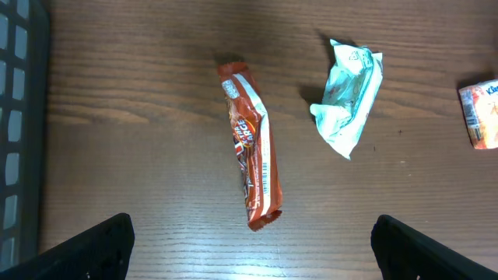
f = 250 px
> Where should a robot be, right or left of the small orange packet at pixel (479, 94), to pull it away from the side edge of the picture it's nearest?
left
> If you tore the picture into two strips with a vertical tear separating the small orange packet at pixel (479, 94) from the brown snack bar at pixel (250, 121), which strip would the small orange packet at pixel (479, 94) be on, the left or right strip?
right
